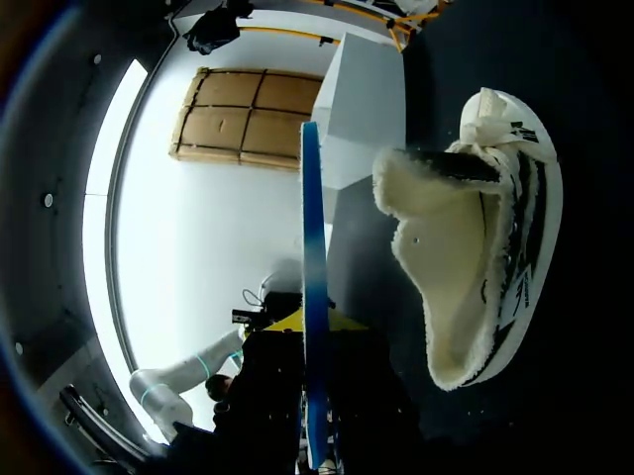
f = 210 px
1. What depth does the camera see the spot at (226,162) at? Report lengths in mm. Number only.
1323
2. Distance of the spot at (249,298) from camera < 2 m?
yes
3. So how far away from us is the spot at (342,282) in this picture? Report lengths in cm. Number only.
53.5
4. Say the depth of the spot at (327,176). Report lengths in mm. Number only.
538
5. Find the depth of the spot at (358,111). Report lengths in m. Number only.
0.299
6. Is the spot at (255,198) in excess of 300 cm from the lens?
no
